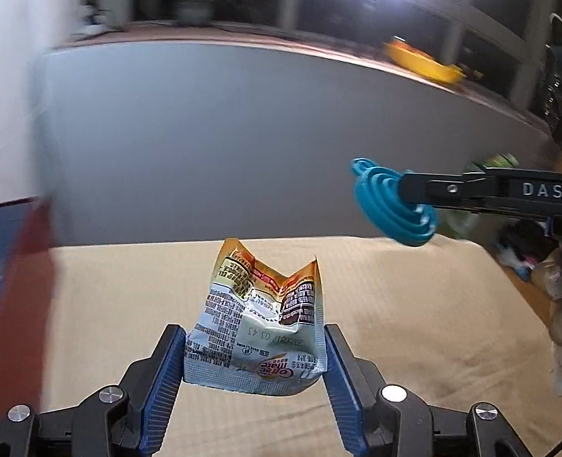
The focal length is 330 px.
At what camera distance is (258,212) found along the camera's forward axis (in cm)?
80.2

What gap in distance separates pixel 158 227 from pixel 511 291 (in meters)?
0.765

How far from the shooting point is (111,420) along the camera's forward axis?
6.3cm

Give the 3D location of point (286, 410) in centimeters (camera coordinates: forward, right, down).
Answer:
(24.0, 0.7, 15.1)

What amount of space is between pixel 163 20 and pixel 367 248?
115.5 centimetres

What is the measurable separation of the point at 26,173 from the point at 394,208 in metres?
0.638

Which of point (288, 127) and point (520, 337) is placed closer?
point (520, 337)

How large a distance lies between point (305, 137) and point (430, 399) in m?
0.584

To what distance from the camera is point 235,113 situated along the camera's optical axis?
63.6 cm

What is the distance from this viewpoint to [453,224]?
941 millimetres

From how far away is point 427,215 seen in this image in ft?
0.616

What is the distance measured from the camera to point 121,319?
278mm

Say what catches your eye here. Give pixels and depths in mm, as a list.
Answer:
- beige ribbed cloth (417, 319): 344 mm
- crumpled foil sachet (259, 319): 110 mm

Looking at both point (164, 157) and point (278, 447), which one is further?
point (164, 157)

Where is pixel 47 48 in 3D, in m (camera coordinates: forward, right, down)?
(0.470, -0.477, -0.394)

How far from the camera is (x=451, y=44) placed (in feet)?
4.364

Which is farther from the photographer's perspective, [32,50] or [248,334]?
[32,50]

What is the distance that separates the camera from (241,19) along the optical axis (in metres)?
1.044
